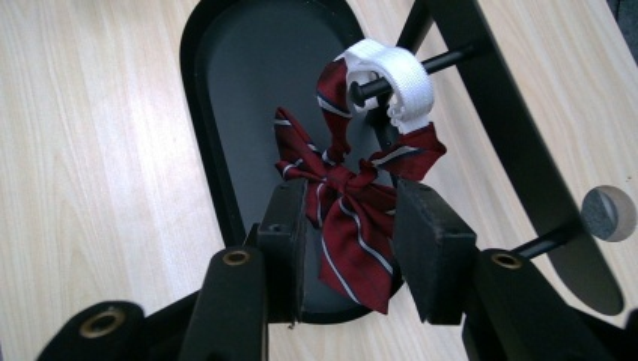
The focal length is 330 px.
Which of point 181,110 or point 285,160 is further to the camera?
point 181,110

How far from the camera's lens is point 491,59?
0.320 ft

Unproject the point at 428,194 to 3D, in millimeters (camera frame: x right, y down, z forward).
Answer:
(30, 4, 89)

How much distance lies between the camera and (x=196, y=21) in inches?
11.39

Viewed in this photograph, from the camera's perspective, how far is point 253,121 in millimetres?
289

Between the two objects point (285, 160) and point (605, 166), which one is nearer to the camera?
point (285, 160)

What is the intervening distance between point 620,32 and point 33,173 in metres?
0.555

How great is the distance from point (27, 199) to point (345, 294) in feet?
0.913

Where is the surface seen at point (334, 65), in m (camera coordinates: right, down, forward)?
(0.007, -0.052, 0.149)

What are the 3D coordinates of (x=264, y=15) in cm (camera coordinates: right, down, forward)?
(-5.1, -15.4, 30.4)

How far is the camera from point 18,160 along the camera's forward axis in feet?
0.923

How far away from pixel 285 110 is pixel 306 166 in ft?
0.138

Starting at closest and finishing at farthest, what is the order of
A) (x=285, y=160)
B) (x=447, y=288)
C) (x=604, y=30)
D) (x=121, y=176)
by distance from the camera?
(x=447, y=288)
(x=285, y=160)
(x=121, y=176)
(x=604, y=30)

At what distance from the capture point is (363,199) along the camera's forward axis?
206mm

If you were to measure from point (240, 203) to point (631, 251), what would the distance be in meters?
0.340

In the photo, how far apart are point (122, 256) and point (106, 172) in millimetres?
74

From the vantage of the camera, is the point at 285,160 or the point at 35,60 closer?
the point at 285,160

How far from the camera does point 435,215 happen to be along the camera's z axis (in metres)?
0.077

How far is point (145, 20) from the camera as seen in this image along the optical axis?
0.304 meters

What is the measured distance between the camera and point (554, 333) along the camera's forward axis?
0.163ft

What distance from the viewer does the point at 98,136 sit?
0.940 feet

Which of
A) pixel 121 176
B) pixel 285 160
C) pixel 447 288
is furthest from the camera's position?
pixel 121 176

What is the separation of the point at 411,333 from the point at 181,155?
24.7cm
